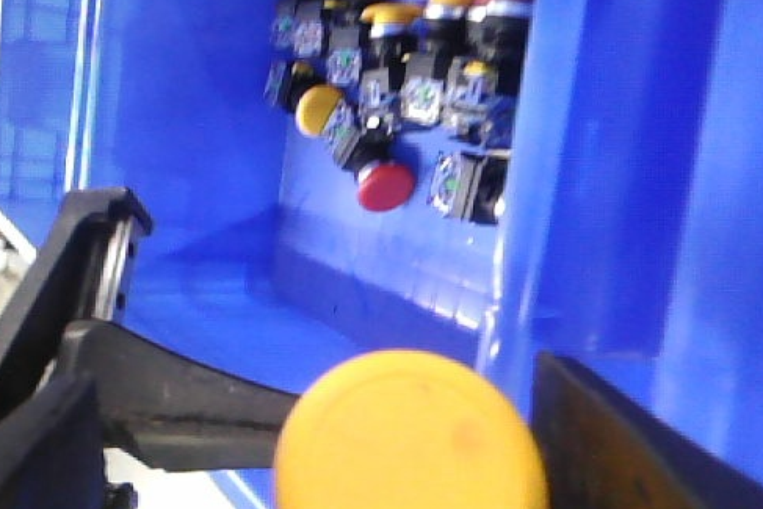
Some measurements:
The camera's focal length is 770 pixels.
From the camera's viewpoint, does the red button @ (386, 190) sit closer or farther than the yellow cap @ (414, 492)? farther
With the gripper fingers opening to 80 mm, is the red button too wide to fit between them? No.
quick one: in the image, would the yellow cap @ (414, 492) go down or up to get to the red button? up
